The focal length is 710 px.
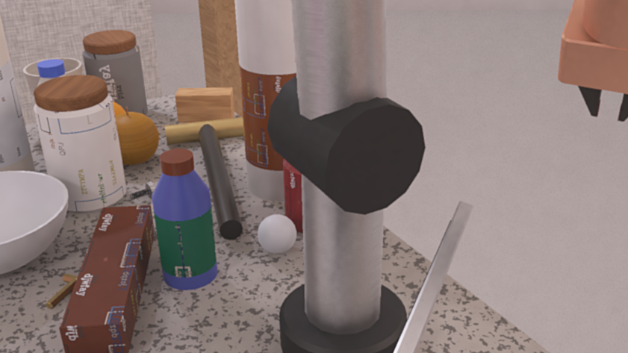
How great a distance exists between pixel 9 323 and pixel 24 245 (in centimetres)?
7.3

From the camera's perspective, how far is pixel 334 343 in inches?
21.89

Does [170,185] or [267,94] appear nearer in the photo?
[170,185]

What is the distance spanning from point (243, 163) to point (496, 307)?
1094 mm

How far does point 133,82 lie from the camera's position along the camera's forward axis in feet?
3.29

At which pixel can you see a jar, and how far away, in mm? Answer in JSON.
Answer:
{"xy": [117, 67], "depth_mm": 980}

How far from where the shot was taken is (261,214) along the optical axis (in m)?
0.80

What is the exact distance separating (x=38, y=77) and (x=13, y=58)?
0.34 metres

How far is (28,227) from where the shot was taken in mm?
767

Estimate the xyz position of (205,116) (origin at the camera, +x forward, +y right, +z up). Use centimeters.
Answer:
(102.5, -15.7, 8.7)

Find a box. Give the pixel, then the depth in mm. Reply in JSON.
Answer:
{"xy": [109, 286], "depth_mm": 622}

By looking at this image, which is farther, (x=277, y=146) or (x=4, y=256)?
(x=4, y=256)

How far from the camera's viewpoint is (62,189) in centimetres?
74.3

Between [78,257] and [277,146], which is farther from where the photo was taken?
[78,257]

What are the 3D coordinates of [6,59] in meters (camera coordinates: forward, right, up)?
(0.798, -0.347, 0.132)

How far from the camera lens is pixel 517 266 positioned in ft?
6.39

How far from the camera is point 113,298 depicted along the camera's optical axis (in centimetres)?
60.7

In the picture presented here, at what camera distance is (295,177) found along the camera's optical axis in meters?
0.73

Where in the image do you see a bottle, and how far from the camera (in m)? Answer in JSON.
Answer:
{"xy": [184, 223], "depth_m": 0.642}

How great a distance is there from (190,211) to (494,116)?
7.839 ft

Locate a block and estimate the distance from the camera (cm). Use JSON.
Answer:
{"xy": [204, 104], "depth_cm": 101.6}
